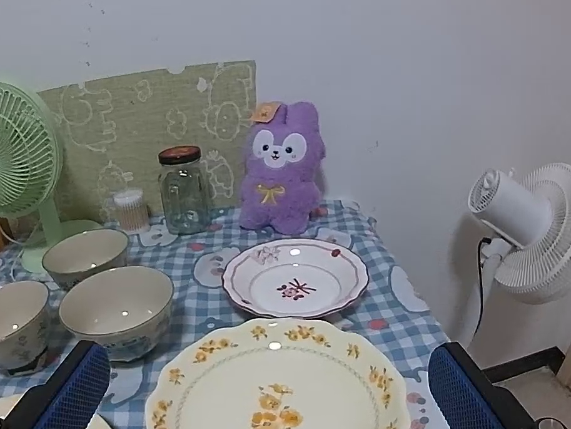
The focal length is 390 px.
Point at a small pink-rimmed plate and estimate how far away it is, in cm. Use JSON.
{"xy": [279, 278], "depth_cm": 50.7}
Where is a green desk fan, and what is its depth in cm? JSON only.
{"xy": [1, 150], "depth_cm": 43.1}
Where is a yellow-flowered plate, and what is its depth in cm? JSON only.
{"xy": [276, 419], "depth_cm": 30.5}
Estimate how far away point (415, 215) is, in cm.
79.1
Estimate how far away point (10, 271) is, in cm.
56.6
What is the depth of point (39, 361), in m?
0.368
